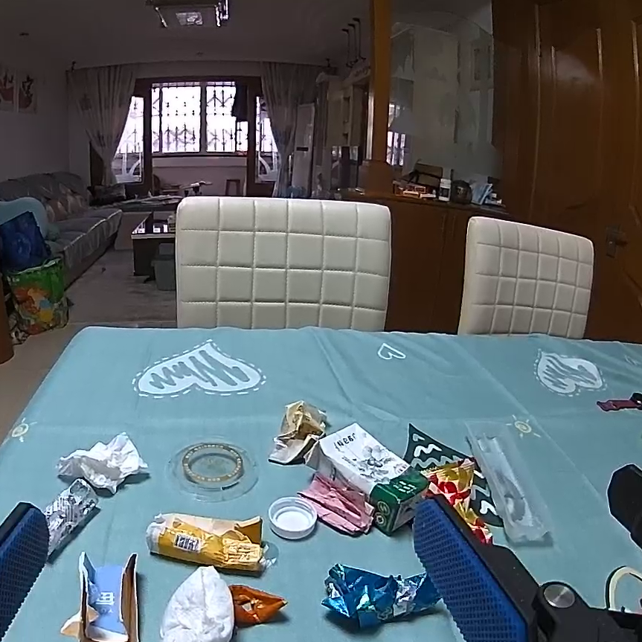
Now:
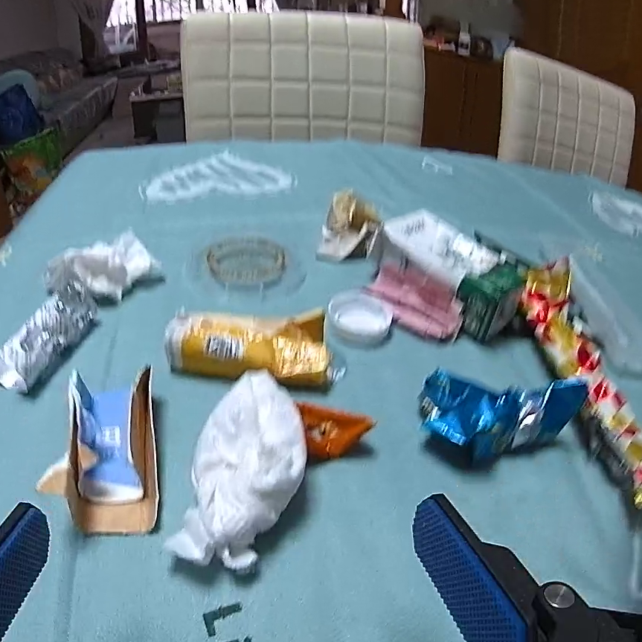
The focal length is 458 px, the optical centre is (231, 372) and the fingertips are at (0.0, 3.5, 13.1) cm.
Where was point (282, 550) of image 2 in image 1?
out of view
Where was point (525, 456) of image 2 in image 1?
[406, 622]
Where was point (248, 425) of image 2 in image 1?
[198, 603]
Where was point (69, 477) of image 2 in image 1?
[80, 626]
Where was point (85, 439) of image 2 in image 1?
[91, 601]
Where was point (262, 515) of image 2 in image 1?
out of view
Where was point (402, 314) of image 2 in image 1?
[326, 514]
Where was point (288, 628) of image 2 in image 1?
out of view
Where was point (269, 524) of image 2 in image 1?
out of view
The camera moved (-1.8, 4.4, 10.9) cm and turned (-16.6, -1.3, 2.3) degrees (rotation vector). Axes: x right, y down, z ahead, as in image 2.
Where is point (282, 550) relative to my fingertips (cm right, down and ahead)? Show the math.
Same point in image 1: out of view, so can't triangulate
Depth by eye ≈ 18.0 cm
Right of the camera ≈ 2.2 cm
Down from the camera ≈ 7.4 cm
Offset = (right, down, depth) − fingertips = (2.2, 7.4, 18.0) − (0.0, 3.5, 13.1) = (2.2, 3.9, 4.9) cm
Would the fingertips close on that exact spot? no
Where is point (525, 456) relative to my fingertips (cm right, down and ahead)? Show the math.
Same point in image 1: (406, 622)
Lens distortion: too large to triangulate
Depth by eye ≈ 20.4 cm
Right of the camera ≈ 15.6 cm
Down from the camera ≈ 4.4 cm
Offset = (right, down, depth) − fingertips = (15.6, 4.4, 20.4) − (0.0, 3.5, 13.1) = (15.6, 0.9, 7.3) cm
Would the fingertips close on that exact spot? no
